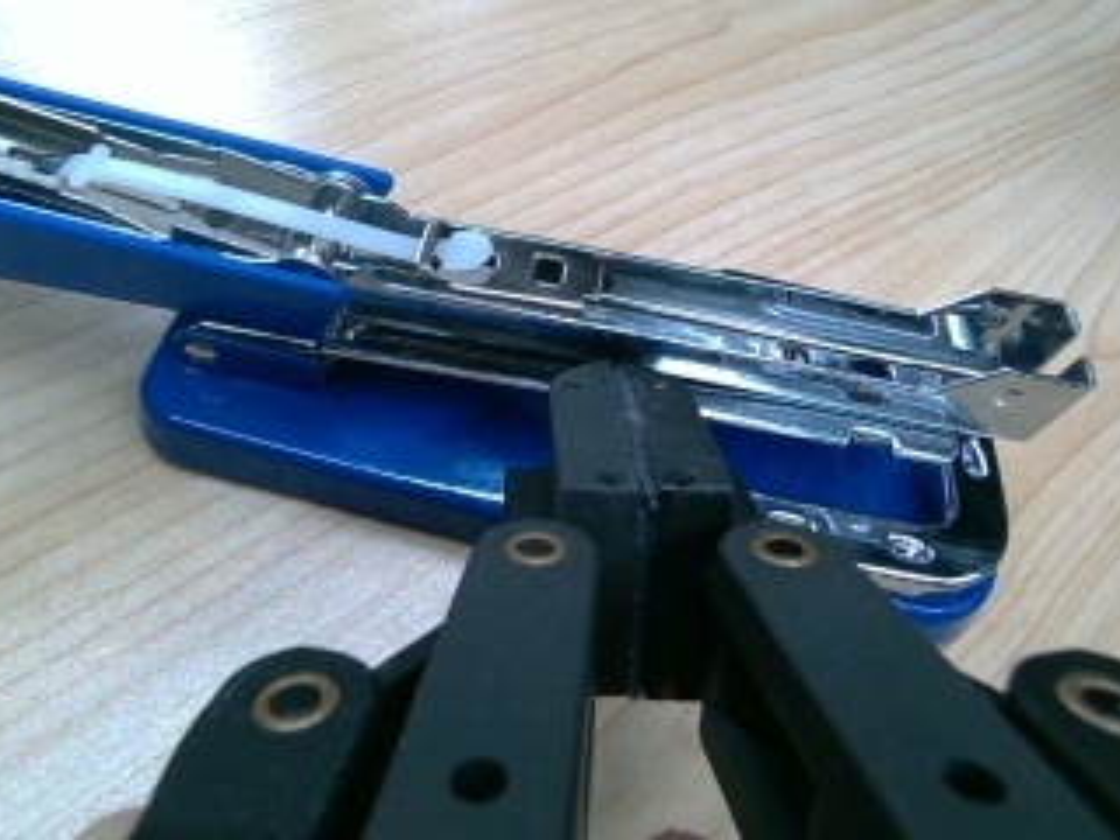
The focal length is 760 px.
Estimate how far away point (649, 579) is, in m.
0.07
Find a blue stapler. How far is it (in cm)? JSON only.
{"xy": [379, 330], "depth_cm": 10.6}
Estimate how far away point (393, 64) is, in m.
0.18
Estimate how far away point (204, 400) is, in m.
0.11
